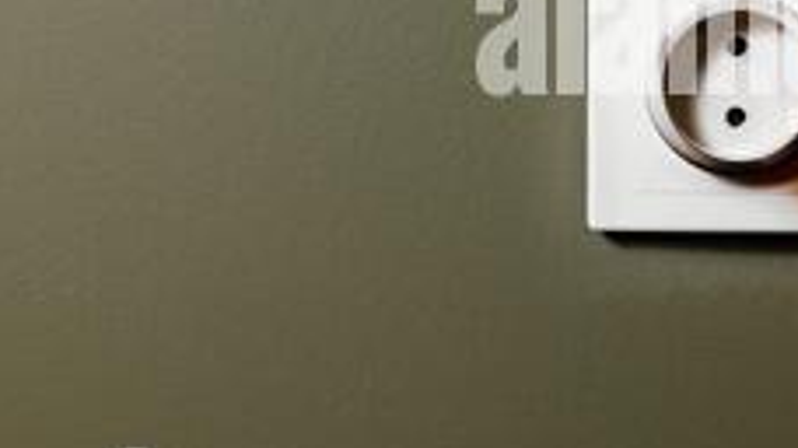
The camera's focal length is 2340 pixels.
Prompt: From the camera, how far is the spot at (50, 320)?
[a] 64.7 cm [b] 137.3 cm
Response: a

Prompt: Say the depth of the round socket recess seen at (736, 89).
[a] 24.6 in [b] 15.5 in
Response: a

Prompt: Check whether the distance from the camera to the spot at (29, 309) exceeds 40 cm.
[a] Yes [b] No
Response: a

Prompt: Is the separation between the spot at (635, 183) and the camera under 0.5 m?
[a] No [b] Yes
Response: a

